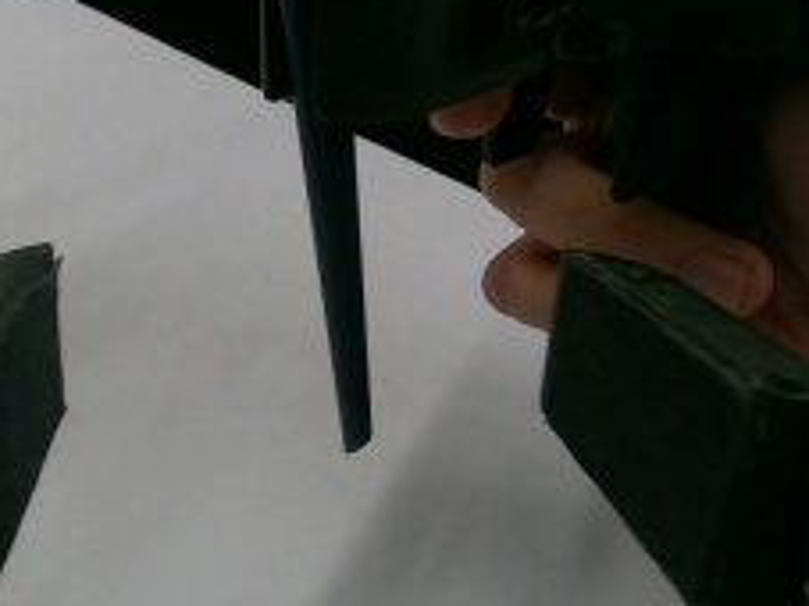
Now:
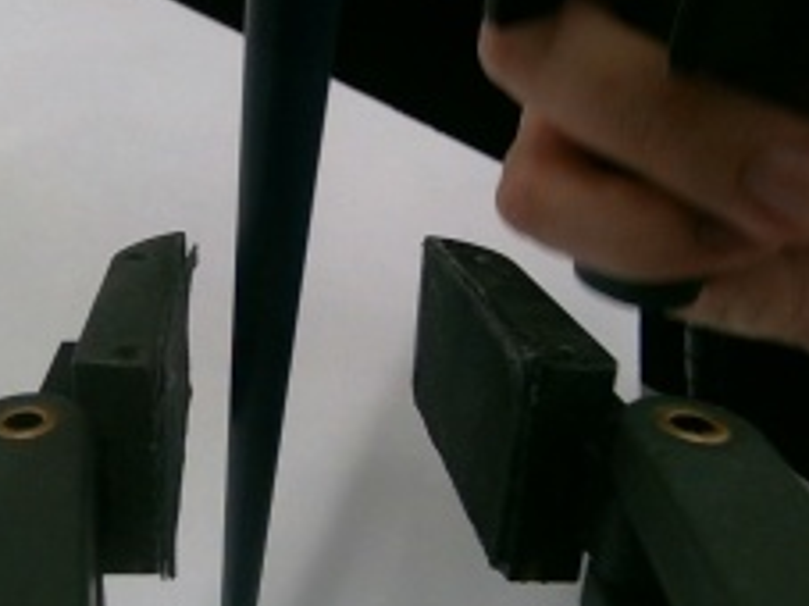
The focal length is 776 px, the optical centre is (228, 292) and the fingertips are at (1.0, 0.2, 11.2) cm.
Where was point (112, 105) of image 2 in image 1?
[204, 190]
